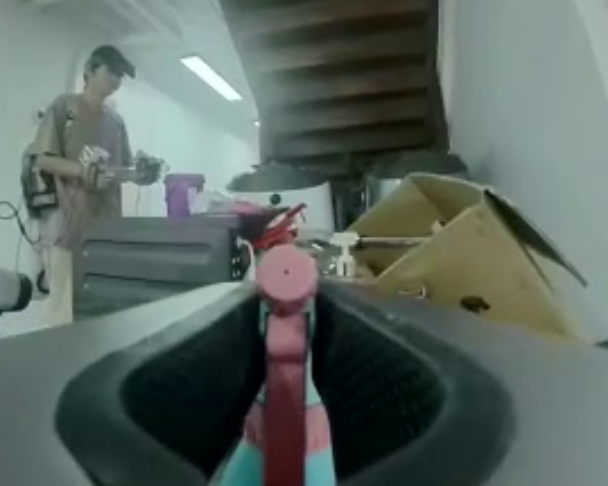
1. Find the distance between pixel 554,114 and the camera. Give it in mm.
921mm.
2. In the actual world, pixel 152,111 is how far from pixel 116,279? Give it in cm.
262cm.
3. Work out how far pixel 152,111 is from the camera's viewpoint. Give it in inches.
115in.
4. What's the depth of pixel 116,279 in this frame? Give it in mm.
854mm.
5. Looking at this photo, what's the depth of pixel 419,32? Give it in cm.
172cm.
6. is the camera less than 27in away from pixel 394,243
No.
